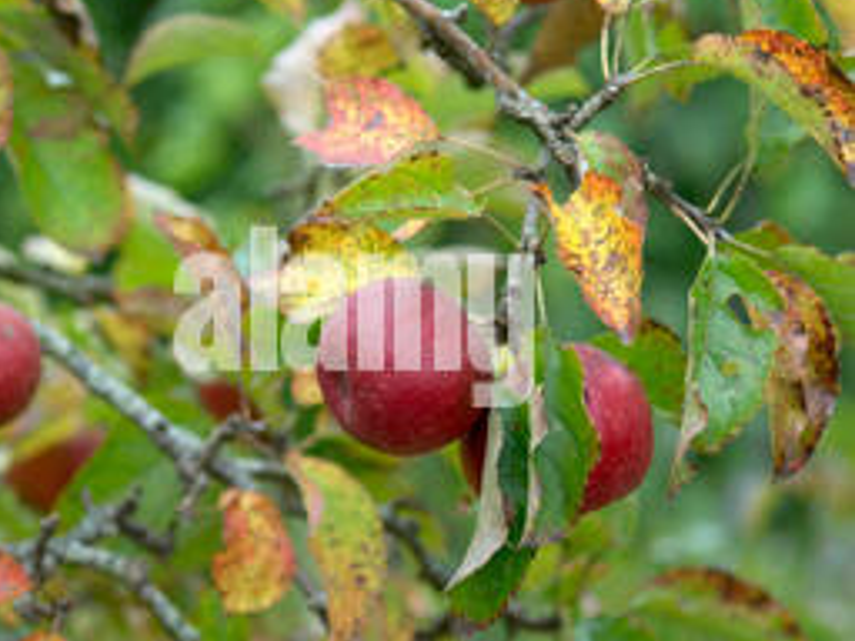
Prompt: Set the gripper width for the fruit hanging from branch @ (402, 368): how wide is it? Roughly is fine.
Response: 6 centimetres

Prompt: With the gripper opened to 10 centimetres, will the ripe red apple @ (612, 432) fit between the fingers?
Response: yes

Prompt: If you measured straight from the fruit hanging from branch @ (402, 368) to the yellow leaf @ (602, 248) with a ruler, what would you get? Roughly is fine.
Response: 8 centimetres

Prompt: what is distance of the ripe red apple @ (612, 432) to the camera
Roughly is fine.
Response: 88 centimetres

